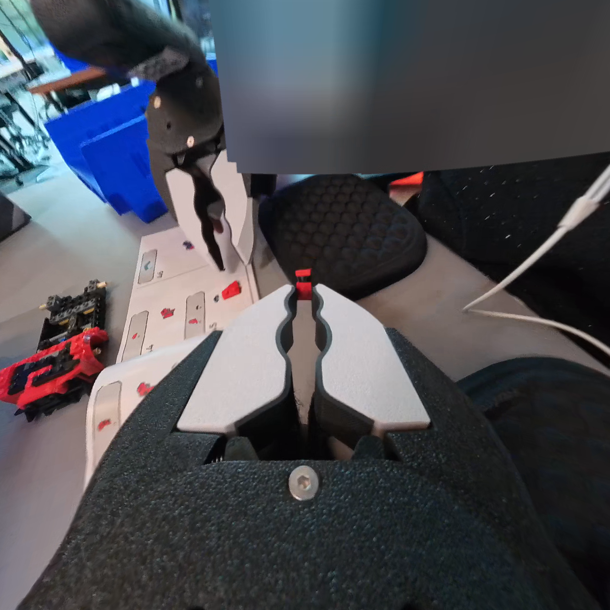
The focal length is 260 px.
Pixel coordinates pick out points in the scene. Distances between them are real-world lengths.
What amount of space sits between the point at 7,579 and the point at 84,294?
0.213 metres

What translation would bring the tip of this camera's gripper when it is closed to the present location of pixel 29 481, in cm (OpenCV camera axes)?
(-18.2, 12.6, 2.5)

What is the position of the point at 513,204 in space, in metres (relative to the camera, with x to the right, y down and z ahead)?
(0.137, -0.066, 0.169)

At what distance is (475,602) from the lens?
3.7cm

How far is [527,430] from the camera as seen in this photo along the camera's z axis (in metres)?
0.119

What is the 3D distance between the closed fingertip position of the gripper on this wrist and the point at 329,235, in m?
0.105

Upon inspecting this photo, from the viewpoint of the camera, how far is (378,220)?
230 millimetres

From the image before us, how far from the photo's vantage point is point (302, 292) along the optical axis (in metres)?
0.138

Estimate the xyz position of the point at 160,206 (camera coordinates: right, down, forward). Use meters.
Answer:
(-0.198, -0.134, 0.350)

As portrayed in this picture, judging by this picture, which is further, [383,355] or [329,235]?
[329,235]

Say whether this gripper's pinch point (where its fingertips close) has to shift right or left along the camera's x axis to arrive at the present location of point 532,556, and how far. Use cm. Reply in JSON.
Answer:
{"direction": "right", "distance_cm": 3.9}

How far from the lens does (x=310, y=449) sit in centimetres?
14.9

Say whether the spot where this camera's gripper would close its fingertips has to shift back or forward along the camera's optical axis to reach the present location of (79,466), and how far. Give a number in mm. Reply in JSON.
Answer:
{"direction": "forward", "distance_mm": 25}

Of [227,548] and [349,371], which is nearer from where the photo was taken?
[227,548]

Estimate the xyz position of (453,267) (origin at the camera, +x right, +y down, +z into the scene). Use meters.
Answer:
(0.120, -0.031, 0.206)

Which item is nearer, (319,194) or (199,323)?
(199,323)

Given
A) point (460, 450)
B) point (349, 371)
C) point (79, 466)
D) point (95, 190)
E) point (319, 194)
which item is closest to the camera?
point (460, 450)

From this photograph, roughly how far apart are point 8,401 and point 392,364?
0.914 ft

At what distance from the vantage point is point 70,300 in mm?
262

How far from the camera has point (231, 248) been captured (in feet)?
0.900

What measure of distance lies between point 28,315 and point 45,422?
0.504ft

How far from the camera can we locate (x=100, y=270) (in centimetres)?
30.2

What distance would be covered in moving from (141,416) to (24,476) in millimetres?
201

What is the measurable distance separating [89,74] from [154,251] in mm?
1516

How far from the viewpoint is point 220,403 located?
0.228ft

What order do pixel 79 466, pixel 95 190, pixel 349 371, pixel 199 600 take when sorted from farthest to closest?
pixel 95 190 > pixel 79 466 > pixel 349 371 > pixel 199 600

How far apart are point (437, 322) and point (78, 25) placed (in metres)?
0.262
